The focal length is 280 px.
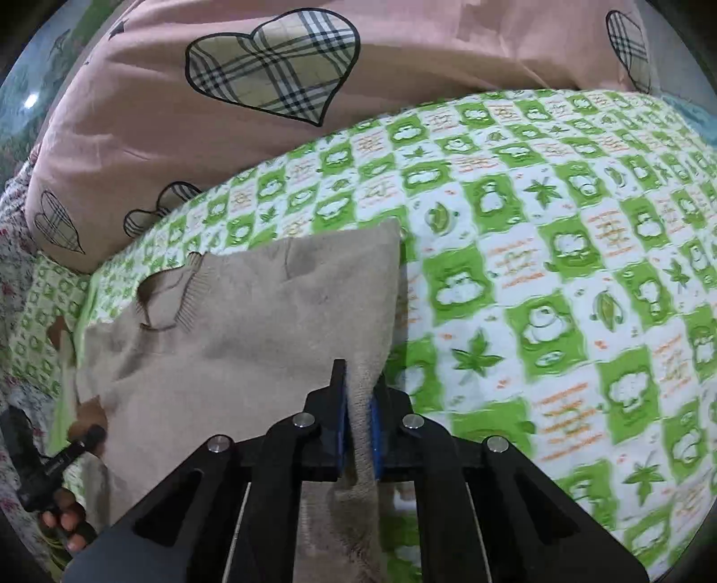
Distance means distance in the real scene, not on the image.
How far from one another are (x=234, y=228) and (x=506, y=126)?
28.0 cm

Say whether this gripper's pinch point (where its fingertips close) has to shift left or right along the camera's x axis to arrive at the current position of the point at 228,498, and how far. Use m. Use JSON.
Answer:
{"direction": "left", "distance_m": 0.034}

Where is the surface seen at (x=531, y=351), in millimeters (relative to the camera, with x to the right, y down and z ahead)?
(84, 26, 112)

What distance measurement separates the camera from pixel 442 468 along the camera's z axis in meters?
0.058

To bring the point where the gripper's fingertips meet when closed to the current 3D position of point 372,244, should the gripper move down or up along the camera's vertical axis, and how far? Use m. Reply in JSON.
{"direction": "up", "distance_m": 0.070}

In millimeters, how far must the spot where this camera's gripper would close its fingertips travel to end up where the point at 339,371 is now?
17

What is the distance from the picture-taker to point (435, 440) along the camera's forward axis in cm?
6.9

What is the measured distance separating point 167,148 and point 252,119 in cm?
12.2

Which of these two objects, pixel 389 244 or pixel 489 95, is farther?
pixel 489 95

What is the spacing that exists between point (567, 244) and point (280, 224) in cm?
21.9

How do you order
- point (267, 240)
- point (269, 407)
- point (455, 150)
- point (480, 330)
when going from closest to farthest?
1. point (480, 330)
2. point (269, 407)
3. point (455, 150)
4. point (267, 240)

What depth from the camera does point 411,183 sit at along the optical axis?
0.189 m

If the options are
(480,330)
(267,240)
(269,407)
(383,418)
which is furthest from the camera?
(267,240)

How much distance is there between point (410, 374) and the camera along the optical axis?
0.443 feet

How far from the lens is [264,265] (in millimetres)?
212

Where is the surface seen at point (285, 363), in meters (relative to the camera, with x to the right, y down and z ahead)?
(-0.042, 0.039, 0.162)

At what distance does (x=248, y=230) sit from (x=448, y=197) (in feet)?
0.606

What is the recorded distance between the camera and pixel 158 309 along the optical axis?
25.5 cm

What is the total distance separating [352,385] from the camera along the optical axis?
112mm

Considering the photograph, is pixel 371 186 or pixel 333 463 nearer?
pixel 333 463

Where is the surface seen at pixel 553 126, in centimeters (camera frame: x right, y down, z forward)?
(17.8, -15.5, 16.5)

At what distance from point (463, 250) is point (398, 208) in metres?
0.057

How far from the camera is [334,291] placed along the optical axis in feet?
0.539

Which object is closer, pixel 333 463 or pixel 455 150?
pixel 333 463

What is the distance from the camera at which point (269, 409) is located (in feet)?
0.506

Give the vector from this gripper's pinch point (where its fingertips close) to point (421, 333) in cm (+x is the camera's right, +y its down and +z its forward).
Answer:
(3.3, -1.8, 1.3)

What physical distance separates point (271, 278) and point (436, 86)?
0.855 ft
